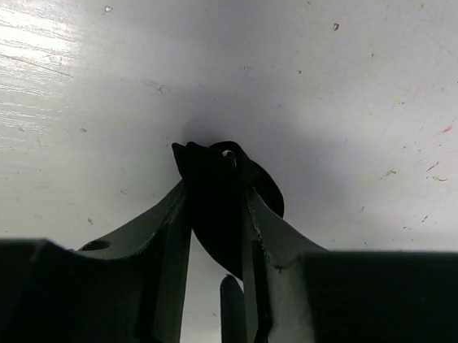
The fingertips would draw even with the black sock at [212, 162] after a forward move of 0.6 centimeters.
